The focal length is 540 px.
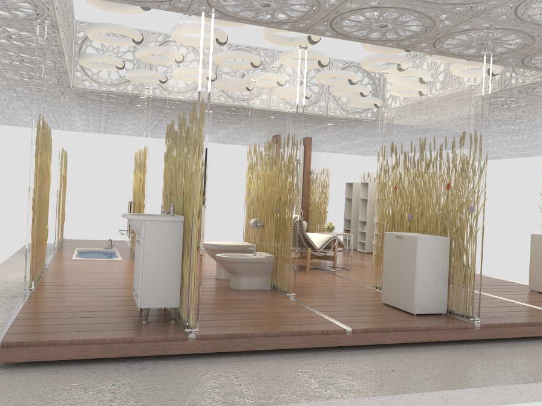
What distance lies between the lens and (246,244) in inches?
260

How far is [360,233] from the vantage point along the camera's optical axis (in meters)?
11.3

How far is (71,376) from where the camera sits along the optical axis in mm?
3387

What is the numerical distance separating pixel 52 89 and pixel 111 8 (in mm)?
1147

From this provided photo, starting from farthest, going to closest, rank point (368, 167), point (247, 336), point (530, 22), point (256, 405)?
point (368, 167) > point (530, 22) > point (247, 336) > point (256, 405)

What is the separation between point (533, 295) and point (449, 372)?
127 inches

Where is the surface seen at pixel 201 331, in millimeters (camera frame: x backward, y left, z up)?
(-3962, 508, -948)

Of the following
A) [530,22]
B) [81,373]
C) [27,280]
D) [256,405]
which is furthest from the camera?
[27,280]

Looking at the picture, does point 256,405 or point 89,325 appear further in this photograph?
point 89,325

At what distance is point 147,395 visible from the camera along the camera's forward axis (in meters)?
3.11

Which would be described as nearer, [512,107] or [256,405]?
[256,405]

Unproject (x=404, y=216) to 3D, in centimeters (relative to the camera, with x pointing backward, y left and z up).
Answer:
(-575, -144, -15)

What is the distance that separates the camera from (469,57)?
4.85 meters

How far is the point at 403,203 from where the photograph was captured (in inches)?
228

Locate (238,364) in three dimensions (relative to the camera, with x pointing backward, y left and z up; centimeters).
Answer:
(-377, 23, -113)

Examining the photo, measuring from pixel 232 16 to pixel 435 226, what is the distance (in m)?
2.88

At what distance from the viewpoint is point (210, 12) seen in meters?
3.90

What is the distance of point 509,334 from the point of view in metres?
4.69

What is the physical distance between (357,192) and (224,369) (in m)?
8.44

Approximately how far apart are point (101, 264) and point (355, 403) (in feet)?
16.6

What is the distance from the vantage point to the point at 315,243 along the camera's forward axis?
8129 mm

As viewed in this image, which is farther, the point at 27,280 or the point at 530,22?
the point at 27,280

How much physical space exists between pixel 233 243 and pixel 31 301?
252 centimetres
